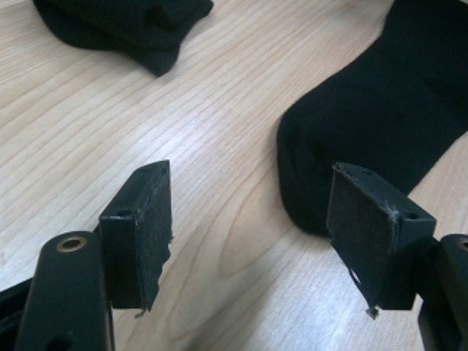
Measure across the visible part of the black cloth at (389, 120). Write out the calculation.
Real size ~ 7.8 cm
Opposite edges: (344, 69), (430, 166)
Size in pixels = sqrt((430 - 344)**2 + (166 - 69)**2) = 130 px
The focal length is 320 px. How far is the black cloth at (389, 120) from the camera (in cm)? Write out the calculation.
Depth = focal length * real size / size in pixels = 320 * 7.8 / 130 = 19.2 cm
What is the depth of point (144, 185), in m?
0.083
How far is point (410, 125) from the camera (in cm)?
18.1
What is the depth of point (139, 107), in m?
0.155
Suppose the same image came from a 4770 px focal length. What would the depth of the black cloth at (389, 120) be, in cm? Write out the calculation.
Depth = focal length * real size / size in pixels = 4770 * 7.8 / 130 = 286.2 cm
